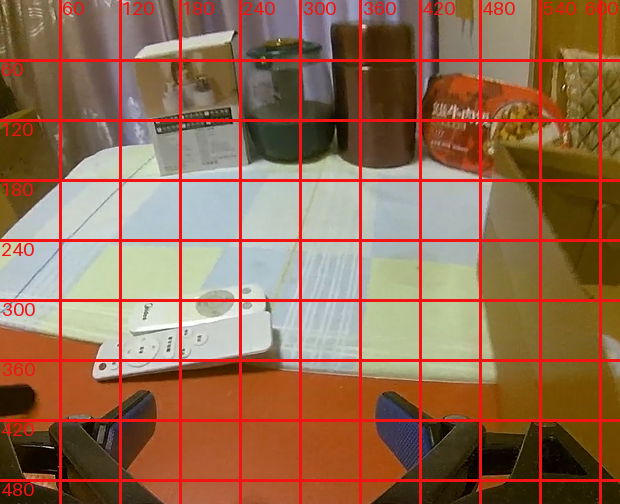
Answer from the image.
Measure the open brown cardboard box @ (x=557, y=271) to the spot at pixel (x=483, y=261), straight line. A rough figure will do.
7 inches

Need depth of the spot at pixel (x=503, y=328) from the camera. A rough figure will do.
10 inches

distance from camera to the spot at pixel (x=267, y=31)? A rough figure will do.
50 inches

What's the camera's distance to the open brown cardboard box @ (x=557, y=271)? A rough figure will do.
7 inches

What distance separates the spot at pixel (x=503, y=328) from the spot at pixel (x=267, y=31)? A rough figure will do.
53 inches

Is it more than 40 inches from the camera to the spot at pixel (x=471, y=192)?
no

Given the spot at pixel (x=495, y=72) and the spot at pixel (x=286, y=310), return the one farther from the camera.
the spot at pixel (x=495, y=72)

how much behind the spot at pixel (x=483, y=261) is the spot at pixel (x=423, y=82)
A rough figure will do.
38 inches

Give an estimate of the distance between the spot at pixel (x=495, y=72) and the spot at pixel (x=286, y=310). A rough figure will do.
26 inches

